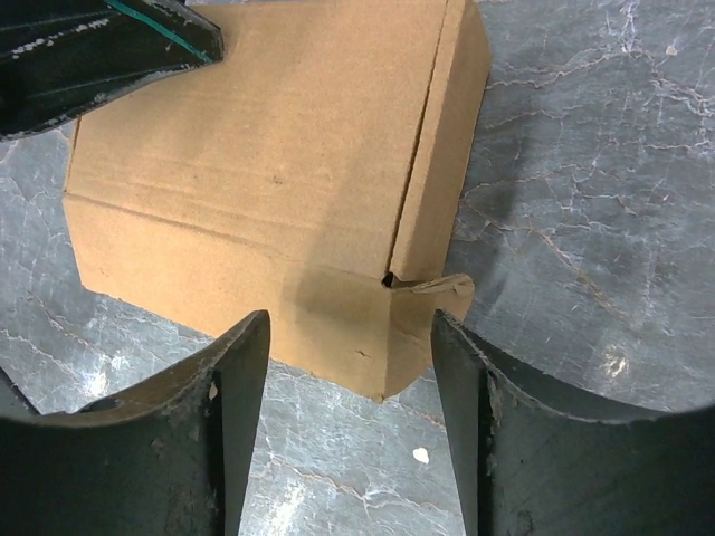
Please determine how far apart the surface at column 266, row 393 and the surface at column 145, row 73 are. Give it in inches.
6.0 in.
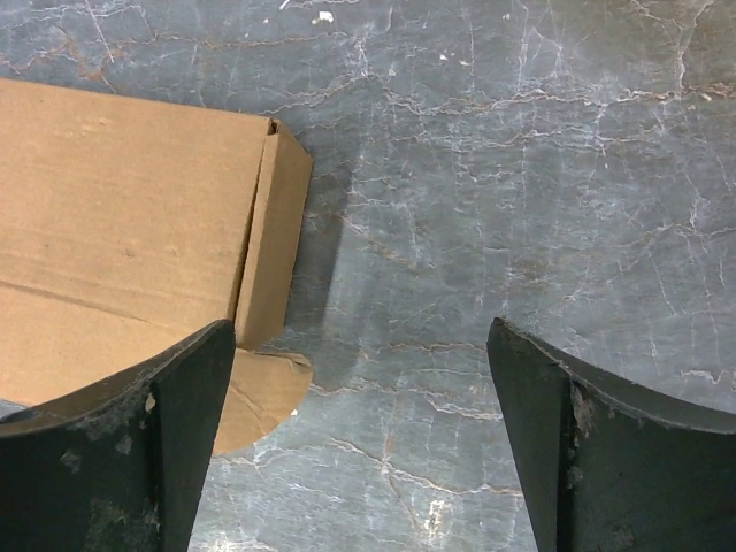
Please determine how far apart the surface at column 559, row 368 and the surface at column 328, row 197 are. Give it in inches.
6.2 in.
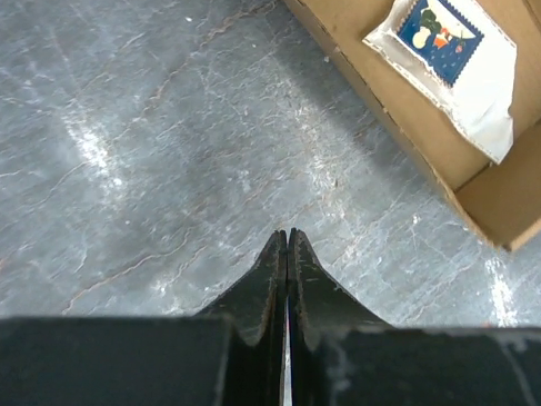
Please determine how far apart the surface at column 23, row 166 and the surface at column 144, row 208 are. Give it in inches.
2.0 in.
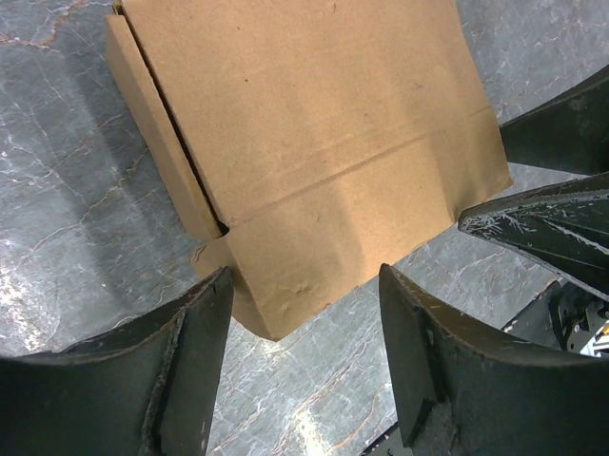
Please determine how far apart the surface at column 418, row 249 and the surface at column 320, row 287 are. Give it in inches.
5.5 in.
